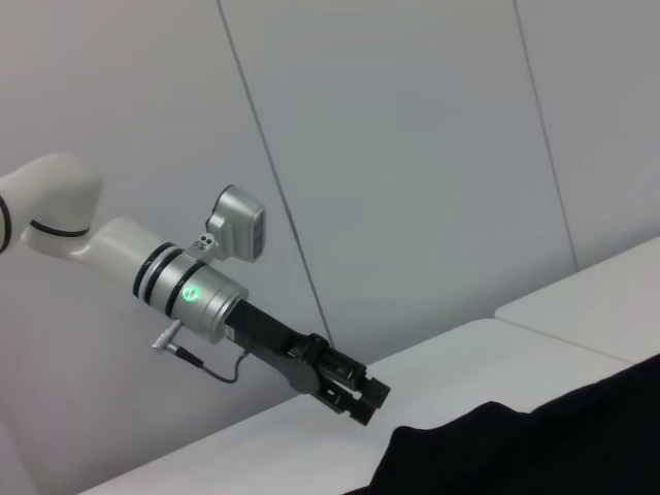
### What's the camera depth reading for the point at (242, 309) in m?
The image puts the point at (242, 309) at a depth of 0.55 m.

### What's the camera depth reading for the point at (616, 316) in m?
The image puts the point at (616, 316) at a depth of 0.71 m.

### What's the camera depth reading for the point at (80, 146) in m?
The image puts the point at (80, 146) at a depth of 0.74 m.

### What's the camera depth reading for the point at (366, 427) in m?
The image puts the point at (366, 427) at a depth of 0.64 m.

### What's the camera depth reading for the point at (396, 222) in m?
The image puts the point at (396, 222) at a depth of 0.85 m.

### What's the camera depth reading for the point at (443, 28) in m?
The image puts the point at (443, 28) at a depth of 0.83 m.

